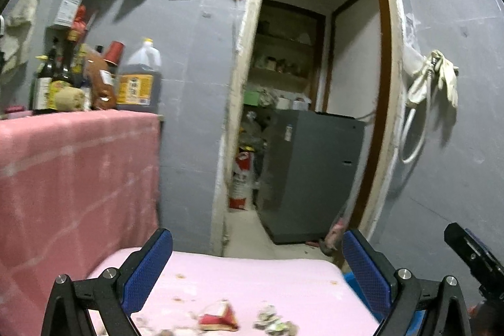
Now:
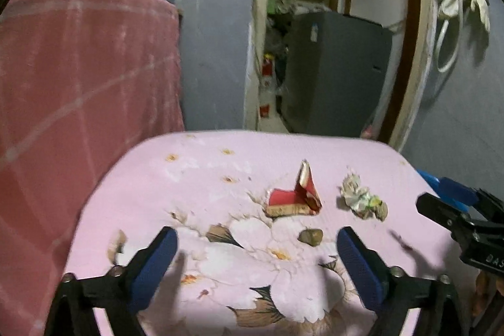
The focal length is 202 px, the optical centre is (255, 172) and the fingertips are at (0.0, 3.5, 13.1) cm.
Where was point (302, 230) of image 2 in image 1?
out of view
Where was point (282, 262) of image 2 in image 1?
out of view
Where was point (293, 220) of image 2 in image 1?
[218, 333]
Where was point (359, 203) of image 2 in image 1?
[270, 327]
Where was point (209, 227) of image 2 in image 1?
[160, 331]
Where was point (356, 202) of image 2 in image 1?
[268, 326]
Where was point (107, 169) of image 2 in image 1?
[93, 267]
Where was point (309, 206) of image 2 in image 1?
[231, 326]
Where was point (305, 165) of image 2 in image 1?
[224, 303]
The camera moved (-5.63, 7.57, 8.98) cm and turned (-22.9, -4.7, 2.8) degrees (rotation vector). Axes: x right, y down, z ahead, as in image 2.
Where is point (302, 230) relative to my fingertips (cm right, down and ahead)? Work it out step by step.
In image 1: out of view, so can't triangulate
Depth ≈ 16.6 cm
Right of the camera ≈ 4.1 cm
Down from the camera ≈ 5.0 cm
Offset = (right, down, depth) - fingertips = (4.1, 5.0, 16.6) - (0.0, 3.5, 13.1) = (4.1, 1.5, 3.5) cm
If I closed now, would that point be between the fingertips? no
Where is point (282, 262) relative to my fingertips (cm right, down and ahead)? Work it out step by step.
In image 1: out of view, so can't triangulate
Depth ≈ 13.8 cm
Right of the camera ≈ 2.0 cm
Down from the camera ≈ 6.7 cm
Offset = (right, down, depth) - fingertips = (2.0, 6.7, 13.8) - (0.0, 3.5, 13.1) = (2.0, 3.2, 0.7) cm
If I closed now, would that point be between the fingertips? no
